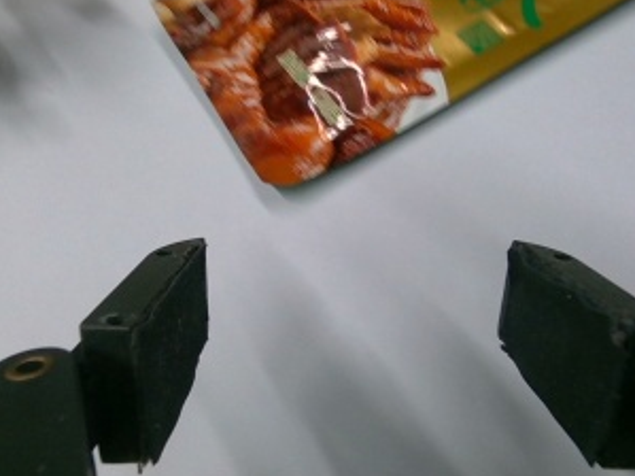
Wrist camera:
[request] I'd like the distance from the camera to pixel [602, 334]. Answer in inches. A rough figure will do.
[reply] 3 inches
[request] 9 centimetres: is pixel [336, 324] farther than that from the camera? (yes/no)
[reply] yes
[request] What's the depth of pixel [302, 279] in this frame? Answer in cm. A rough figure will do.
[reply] 14 centimetres
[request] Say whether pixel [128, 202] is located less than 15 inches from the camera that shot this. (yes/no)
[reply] yes
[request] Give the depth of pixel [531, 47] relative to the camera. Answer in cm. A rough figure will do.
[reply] 17 centimetres
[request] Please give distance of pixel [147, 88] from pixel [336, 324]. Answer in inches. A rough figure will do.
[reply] 6 inches
